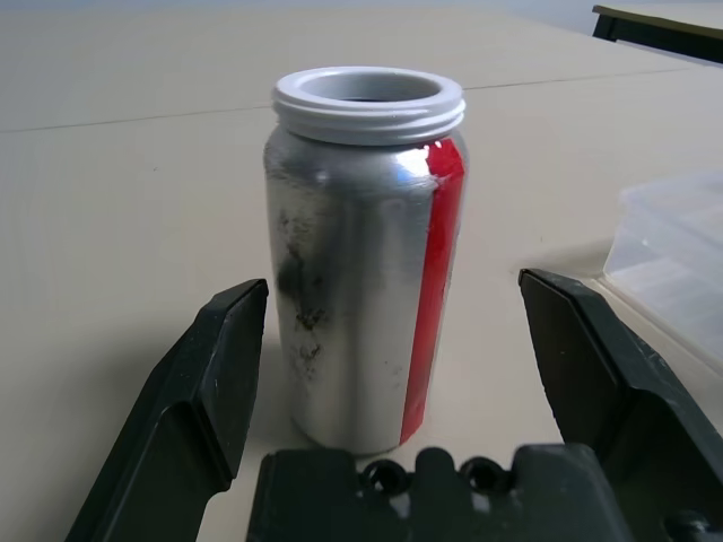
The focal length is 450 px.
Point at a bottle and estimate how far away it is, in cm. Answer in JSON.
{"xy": [368, 260], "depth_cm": 10.7}
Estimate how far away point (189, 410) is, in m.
0.077
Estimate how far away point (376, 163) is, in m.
0.097
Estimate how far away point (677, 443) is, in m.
0.068
